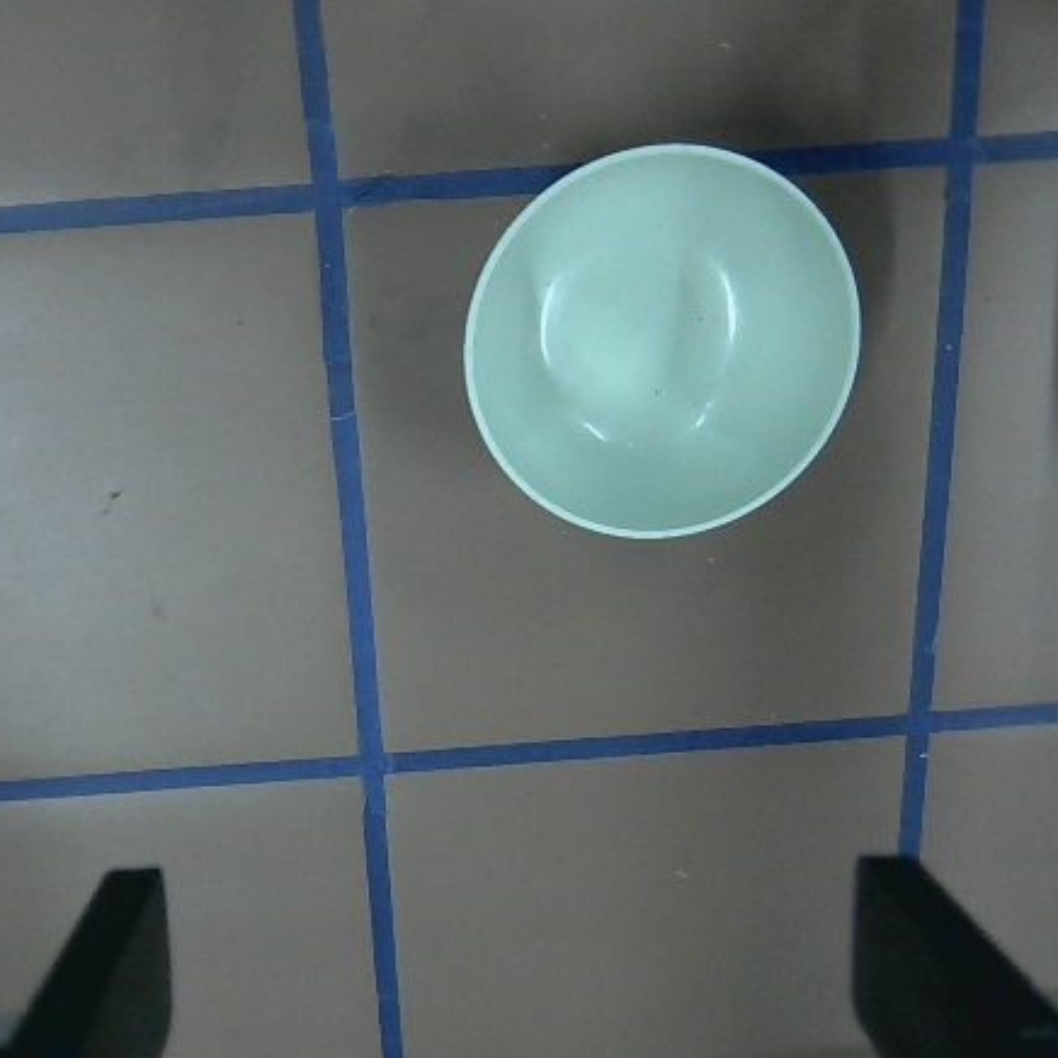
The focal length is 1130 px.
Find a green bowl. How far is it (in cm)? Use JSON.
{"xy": [661, 345], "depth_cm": 43.7}
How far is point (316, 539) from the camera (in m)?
0.46
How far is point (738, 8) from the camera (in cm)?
40.6
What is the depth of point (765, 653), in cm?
48.1
